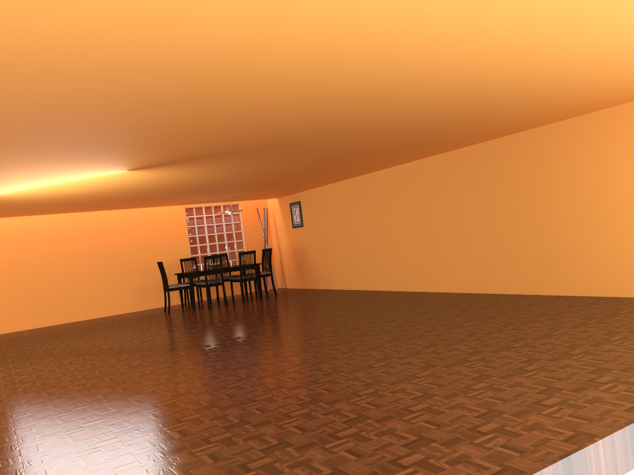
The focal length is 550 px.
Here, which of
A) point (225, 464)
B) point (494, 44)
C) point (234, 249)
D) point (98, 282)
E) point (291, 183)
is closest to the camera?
point (225, 464)

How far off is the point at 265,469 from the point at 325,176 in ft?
19.2

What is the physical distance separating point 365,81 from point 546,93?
1.67 meters

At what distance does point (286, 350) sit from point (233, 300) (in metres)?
4.69

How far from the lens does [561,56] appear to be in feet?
10.2

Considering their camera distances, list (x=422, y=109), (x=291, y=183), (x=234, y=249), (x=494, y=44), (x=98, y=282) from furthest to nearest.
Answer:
(x=234, y=249)
(x=98, y=282)
(x=291, y=183)
(x=422, y=109)
(x=494, y=44)

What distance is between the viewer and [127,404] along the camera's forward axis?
3313mm

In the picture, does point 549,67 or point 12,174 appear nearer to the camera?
point 549,67

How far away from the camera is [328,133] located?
4.54 m

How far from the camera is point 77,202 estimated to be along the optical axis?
7.24 metres

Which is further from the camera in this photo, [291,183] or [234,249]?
[234,249]

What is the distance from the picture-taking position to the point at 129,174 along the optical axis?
5.42m

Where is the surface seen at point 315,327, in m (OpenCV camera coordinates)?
(-0.02, 0.88, 5.36)

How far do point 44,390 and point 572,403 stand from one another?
3488 mm

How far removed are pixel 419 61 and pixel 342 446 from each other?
1.93m

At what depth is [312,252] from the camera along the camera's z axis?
9504 millimetres

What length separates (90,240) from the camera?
29.6 ft

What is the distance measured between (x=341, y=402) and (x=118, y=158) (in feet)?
9.49

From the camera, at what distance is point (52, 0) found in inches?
69.3

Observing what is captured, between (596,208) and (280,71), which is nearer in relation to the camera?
(280,71)

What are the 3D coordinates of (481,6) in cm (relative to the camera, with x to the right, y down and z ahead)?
(67, -94, 223)

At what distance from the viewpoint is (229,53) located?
95.4 inches

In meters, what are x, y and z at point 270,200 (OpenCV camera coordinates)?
(-0.91, -0.73, 10.66)
